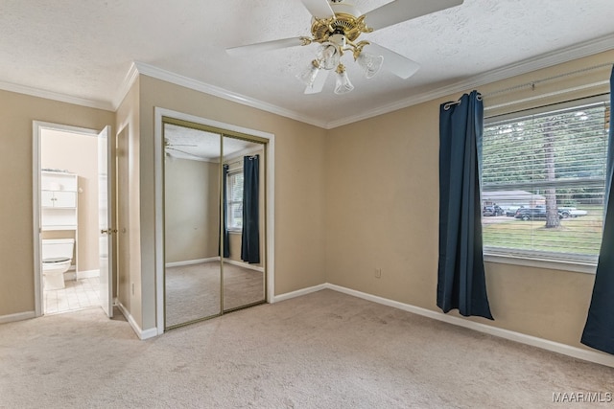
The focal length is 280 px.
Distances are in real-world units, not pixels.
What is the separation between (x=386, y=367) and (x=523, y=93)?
8.73 feet

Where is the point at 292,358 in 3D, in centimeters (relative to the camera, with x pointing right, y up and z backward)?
(-12, -124, -228)

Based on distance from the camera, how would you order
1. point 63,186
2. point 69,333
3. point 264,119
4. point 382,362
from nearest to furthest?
point 382,362
point 69,333
point 264,119
point 63,186

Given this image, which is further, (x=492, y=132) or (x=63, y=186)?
(x=63, y=186)

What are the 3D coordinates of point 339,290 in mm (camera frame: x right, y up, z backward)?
(469, -1260, -4137)

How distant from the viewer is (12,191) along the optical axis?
304 centimetres

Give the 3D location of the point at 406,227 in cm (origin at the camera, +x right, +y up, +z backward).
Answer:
(119, -28, -340)

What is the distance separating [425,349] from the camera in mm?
2455

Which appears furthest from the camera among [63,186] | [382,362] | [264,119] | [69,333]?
[63,186]

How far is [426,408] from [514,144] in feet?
7.75

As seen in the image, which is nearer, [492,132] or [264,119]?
[492,132]

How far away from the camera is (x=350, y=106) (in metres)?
3.61

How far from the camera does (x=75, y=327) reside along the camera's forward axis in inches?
112

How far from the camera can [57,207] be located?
4.62 metres

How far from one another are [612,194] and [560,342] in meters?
1.27

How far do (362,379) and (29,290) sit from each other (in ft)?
11.8

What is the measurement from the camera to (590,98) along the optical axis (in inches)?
89.0

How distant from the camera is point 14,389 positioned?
1877 mm

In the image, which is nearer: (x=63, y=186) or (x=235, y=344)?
(x=235, y=344)

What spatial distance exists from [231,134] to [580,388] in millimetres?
3681

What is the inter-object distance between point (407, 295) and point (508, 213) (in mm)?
1417

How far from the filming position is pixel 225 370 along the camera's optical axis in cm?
211

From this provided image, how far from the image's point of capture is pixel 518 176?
2.61 meters
